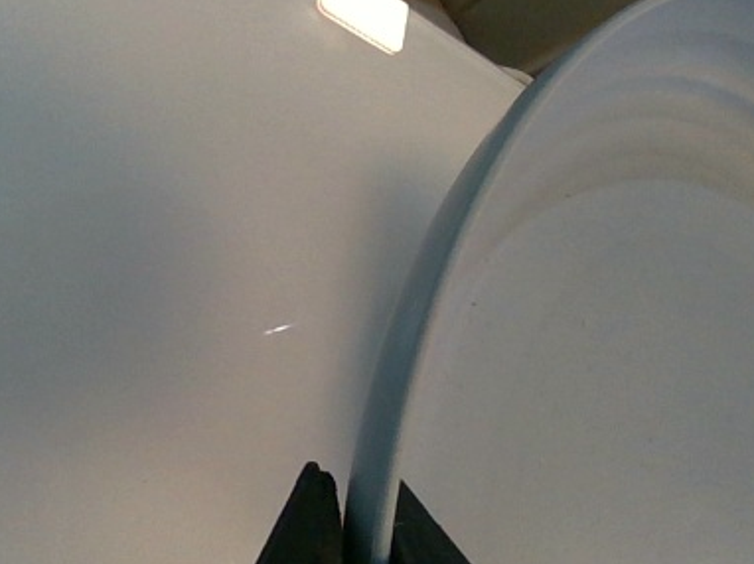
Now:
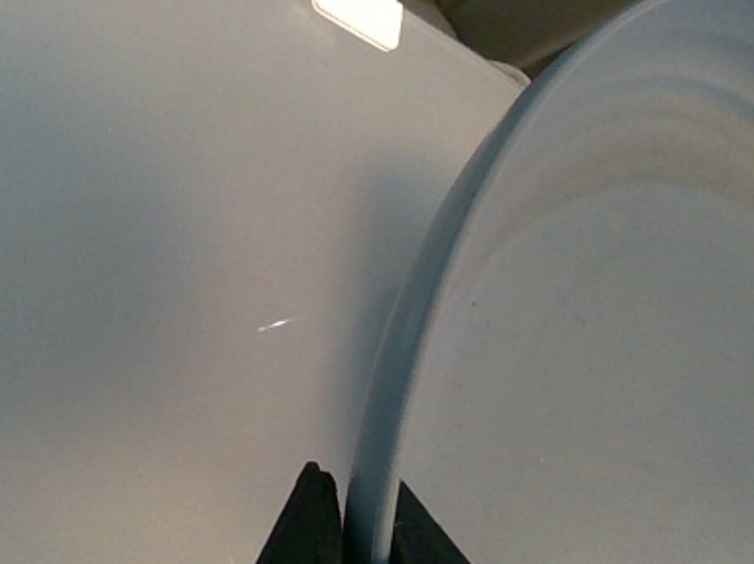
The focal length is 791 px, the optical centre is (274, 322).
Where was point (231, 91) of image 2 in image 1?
[238, 93]
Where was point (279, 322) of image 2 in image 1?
[284, 324]
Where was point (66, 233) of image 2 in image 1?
[70, 233]
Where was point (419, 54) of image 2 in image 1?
[423, 56]
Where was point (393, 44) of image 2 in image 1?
[398, 46]
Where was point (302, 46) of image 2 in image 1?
[310, 48]
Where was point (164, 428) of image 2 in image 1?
[166, 430]
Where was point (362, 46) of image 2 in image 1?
[366, 48]
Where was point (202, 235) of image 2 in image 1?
[207, 236]
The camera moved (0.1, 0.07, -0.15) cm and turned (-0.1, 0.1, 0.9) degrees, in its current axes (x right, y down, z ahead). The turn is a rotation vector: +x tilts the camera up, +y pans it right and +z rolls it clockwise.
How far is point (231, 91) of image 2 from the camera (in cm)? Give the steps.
Match in image 1: (238, 93)
Lens distortion: small
With the camera's turn undone = (238, 93) rotated by (0.1, -0.1, -0.9) degrees = (233, 92)
Parallax in x = 233 - 231 = 2 px, too small to triangulate
Depth by eye ≈ 51.7 cm
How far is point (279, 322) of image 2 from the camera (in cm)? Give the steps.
Match in image 1: (284, 324)
Lens distortion: small
With the camera's turn undone = (284, 324) rotated by (0.1, -0.1, -0.9) degrees = (283, 322)
Parallax in x = 283 - 279 = 4 px, too small to triangulate
Depth by eye ≈ 49.1 cm
